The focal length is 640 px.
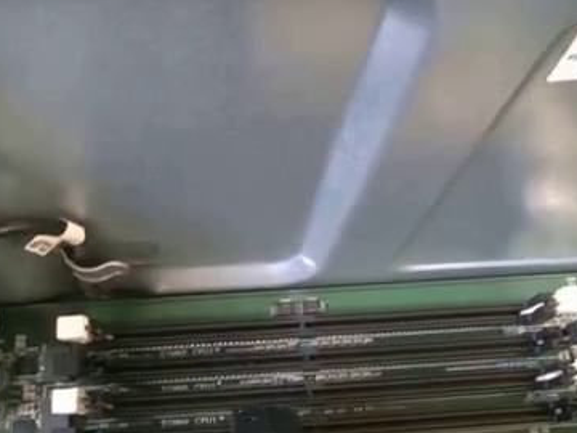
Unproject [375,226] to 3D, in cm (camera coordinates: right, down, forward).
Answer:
(2.2, 0.3, 16.8)

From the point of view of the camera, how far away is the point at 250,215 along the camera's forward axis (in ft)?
0.534

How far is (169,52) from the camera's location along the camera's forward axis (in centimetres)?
10.2

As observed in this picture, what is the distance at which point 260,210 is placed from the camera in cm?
16.1

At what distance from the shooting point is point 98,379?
0.583 ft

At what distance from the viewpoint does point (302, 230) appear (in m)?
0.175

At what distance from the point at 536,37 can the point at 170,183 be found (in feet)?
0.257

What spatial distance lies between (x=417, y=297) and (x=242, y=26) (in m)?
0.128

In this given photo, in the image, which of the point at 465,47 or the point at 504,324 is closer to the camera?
the point at 465,47

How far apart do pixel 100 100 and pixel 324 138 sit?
4.7 cm

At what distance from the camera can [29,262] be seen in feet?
0.536

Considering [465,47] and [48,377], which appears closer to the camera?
[465,47]

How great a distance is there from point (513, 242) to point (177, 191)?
102mm

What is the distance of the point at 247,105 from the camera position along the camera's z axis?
11.9 cm

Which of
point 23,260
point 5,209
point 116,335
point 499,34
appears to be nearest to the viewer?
point 499,34

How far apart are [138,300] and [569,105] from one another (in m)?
0.130

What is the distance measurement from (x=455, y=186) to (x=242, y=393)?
3.38 inches

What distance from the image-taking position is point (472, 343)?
20.0 centimetres

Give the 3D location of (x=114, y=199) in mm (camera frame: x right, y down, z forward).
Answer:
(-41, -4, 146)

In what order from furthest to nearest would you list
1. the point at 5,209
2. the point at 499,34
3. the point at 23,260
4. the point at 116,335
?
the point at 116,335, the point at 23,260, the point at 5,209, the point at 499,34

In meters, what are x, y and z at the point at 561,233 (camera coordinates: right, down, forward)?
(0.077, 0.005, 0.189)

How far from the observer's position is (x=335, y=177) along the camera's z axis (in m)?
0.147

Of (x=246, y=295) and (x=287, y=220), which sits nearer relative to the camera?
(x=287, y=220)
